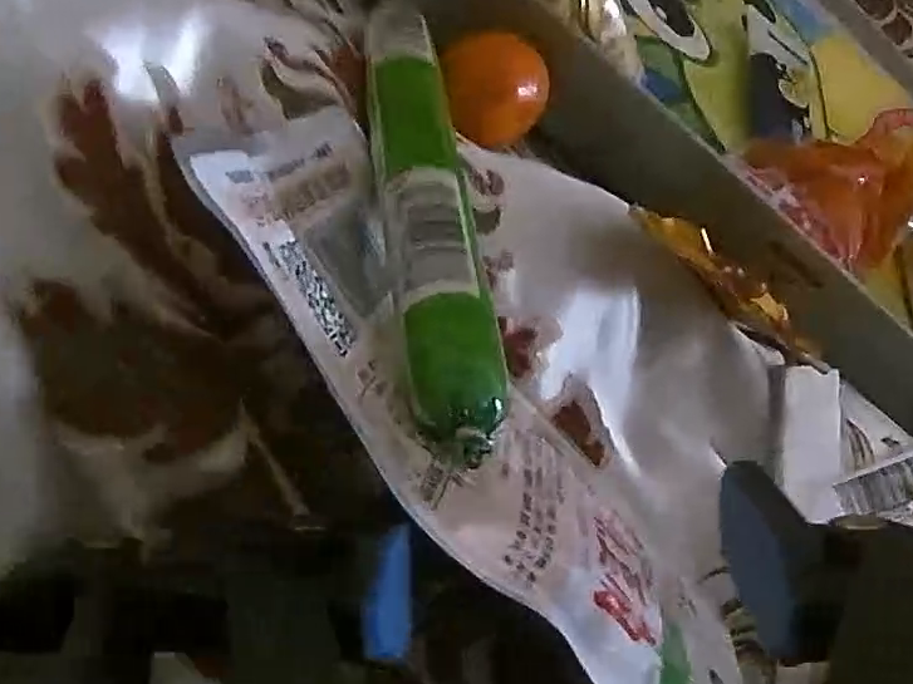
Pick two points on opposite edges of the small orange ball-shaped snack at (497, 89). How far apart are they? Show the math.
Physical size ~ 3.2 cm
Endpoints: (486, 31), (509, 144)
Size in the image = sqrt((509 - 486)**2 + (144 - 31)**2) = 115 px
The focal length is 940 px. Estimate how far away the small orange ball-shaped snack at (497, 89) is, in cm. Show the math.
Depth = focal length * physical size / size in the image = 940 * 3.2 / 115 = 26.2 cm
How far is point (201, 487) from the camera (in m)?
0.133
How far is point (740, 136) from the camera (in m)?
0.383
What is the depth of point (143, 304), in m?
0.138
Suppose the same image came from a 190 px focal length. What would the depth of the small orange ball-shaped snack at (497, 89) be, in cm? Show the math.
Depth = focal length * physical size / size in the image = 190 * 3.2 / 115 = 5.3 cm
